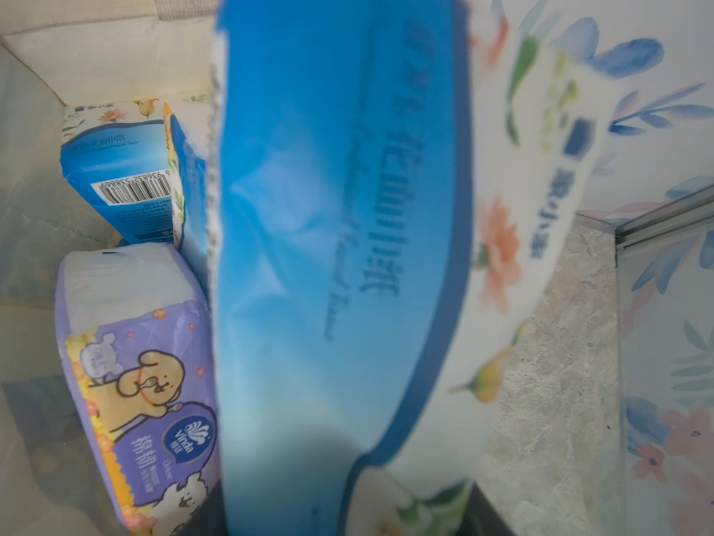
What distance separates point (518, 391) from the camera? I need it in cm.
41 cm

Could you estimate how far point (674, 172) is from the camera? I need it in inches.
16 in

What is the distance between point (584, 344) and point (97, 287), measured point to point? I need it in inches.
22 in

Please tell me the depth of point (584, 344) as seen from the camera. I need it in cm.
44 cm

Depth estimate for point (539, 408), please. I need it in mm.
406 mm

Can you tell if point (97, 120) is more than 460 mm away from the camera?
No

